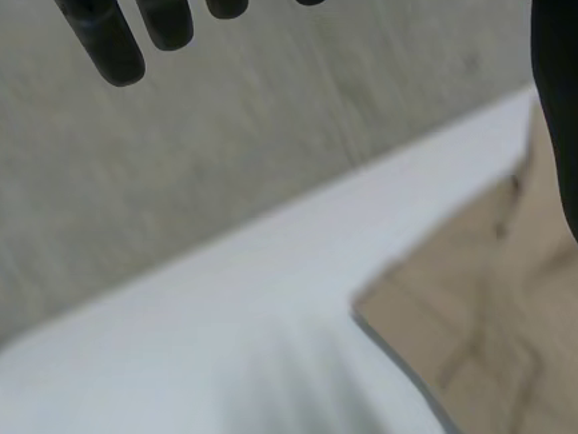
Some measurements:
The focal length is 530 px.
In this picture, how far from the camera is the spot at x=367, y=281? Give it in m. Leave out the unit.
0.536
In this picture, how far from the camera is the spot at x=64, y=124? Give it in m. Leave out the unit.
0.647
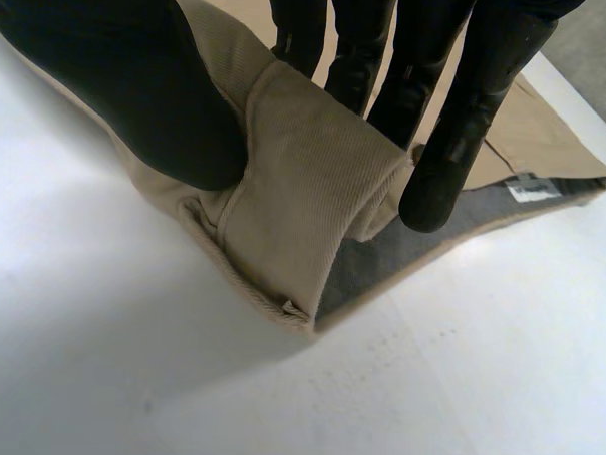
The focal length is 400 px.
In this picture, how far from the camera is the spot at x=579, y=29? Give it in m. Leave out the unit.
0.540
In this picture, how far from the camera is the spot at x=588, y=98? Give it in m. Leave out the unit.
0.546
